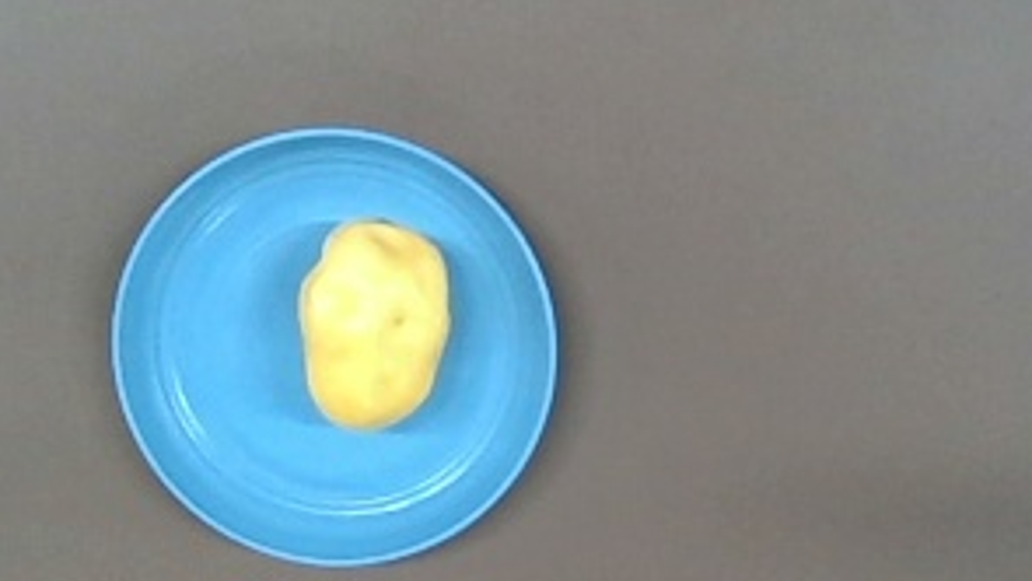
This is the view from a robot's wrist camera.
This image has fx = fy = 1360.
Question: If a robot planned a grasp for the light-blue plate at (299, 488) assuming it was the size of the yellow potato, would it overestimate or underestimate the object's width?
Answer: underestimate

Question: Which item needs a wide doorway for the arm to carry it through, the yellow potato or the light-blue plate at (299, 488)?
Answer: the light-blue plate

